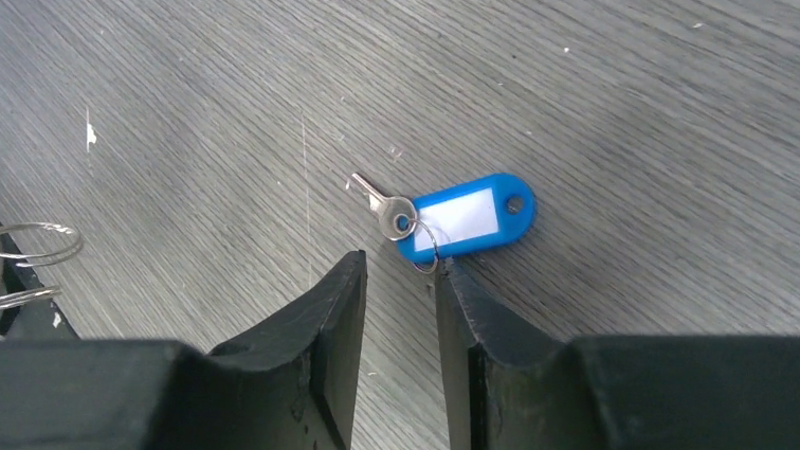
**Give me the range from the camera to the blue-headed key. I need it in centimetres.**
13.9 cm

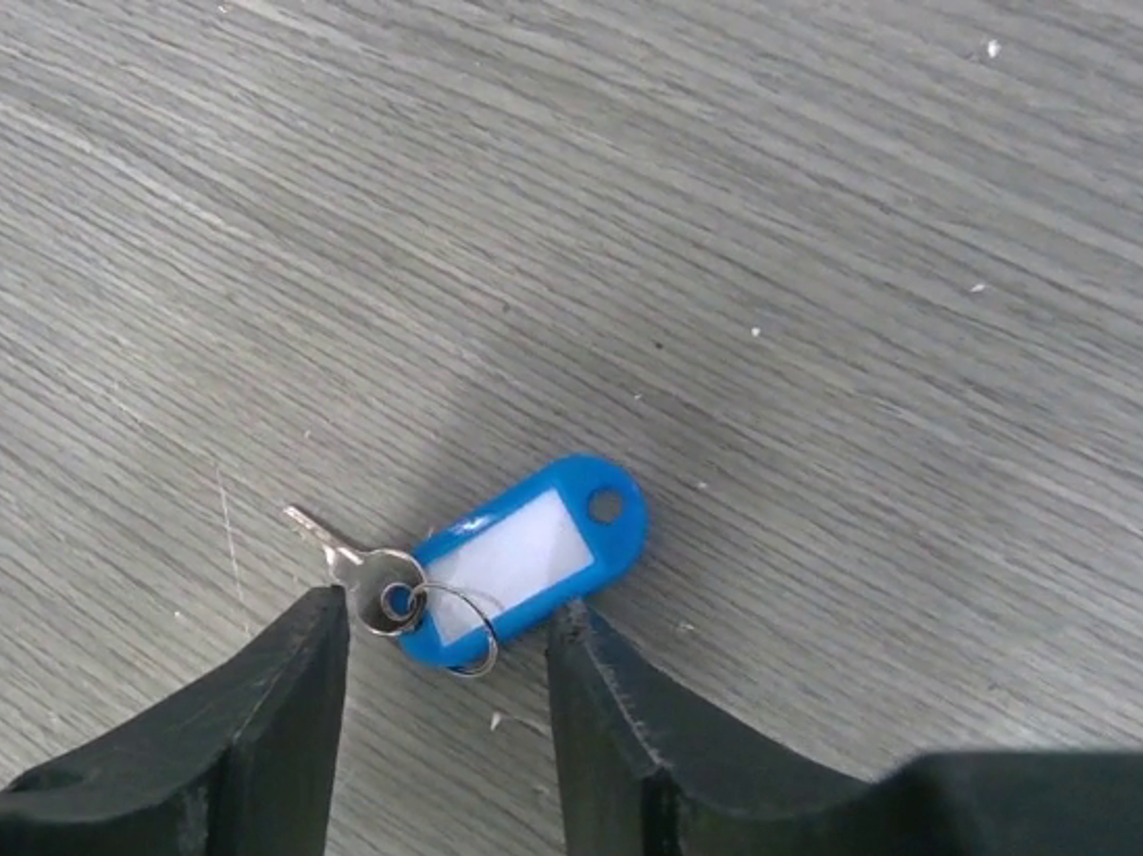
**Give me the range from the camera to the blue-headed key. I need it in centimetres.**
14.5 cm

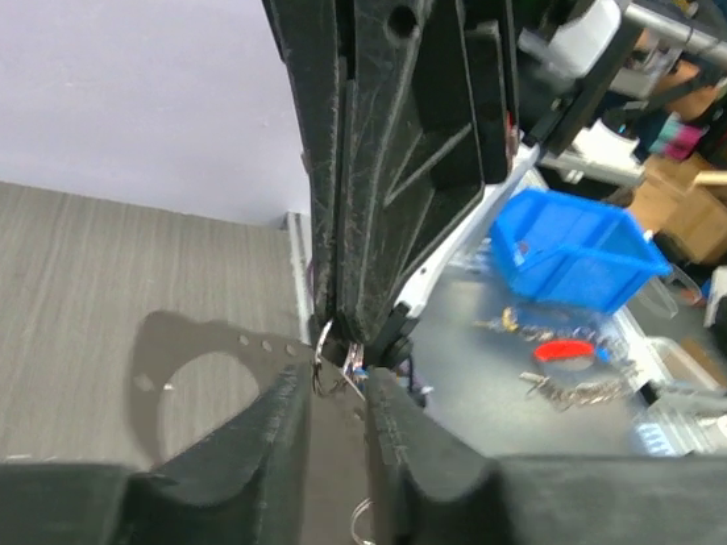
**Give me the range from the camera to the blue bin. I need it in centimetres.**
83.5 cm

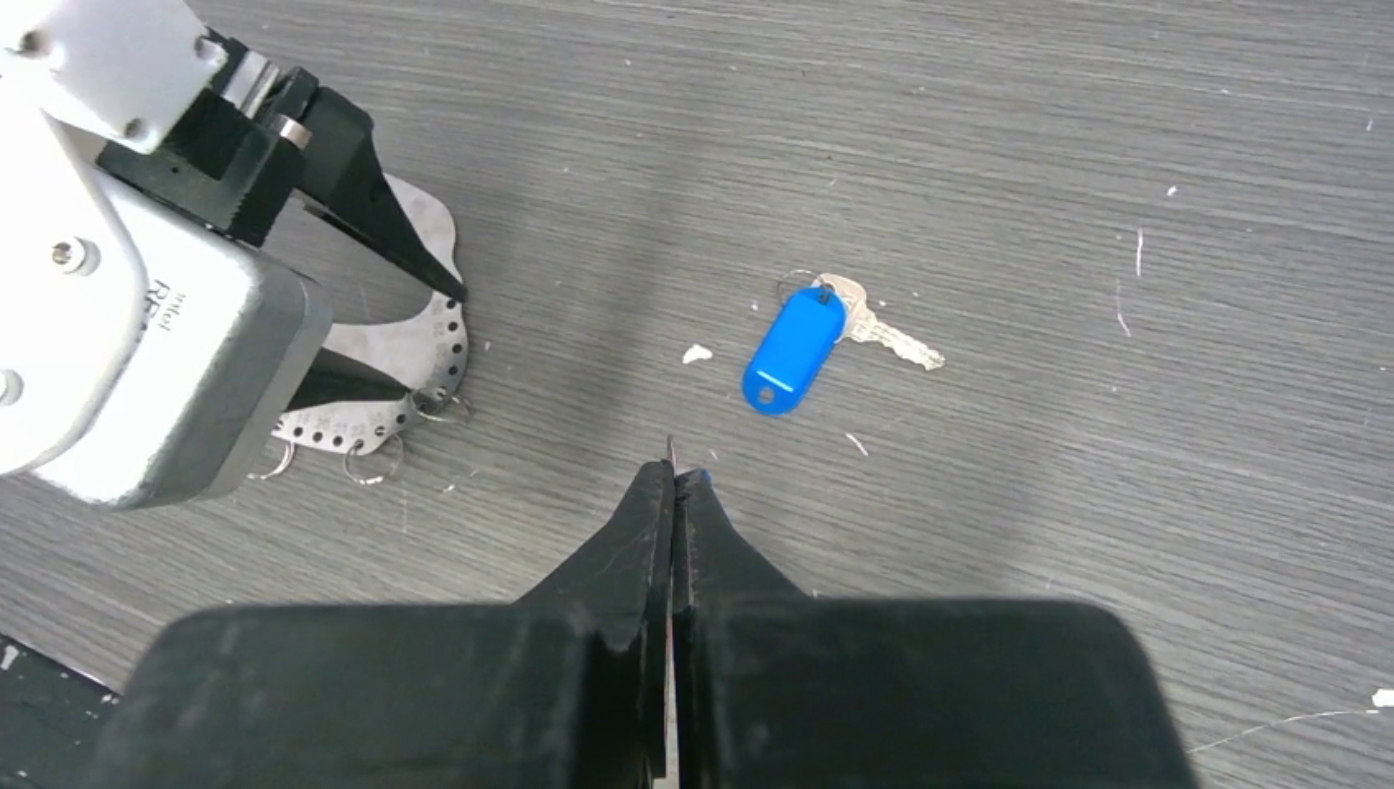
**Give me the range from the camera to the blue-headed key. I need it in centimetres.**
24.6 cm

